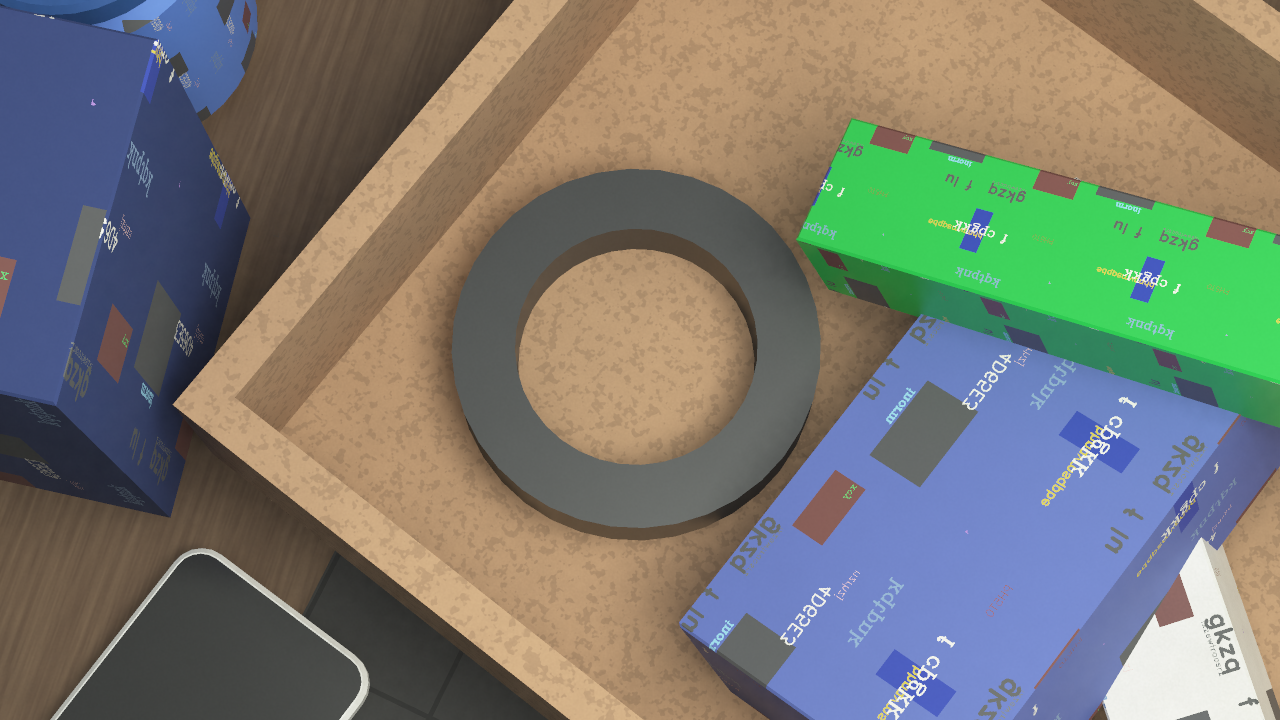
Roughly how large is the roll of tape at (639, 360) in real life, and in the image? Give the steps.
Actual size ≈ 11.7 cm
Endpoints: (583, 177), (692, 530)
Apparent size = √((692 − 583)² + (530 − 177)²) = 369 px
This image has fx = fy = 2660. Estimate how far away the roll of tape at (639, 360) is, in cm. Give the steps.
Distance from the camera = focal length × actual size / apparent size = 2660 × 11.7 / 369 = 84.3 cm
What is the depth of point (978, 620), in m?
0.75
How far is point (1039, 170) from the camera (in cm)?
76.8
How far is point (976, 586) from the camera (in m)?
0.76
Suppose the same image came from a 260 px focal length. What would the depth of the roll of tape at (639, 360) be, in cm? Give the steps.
Distance from the camera = focal length × actual size / apparent size = 260 × 11.7 / 369 = 8.2 cm
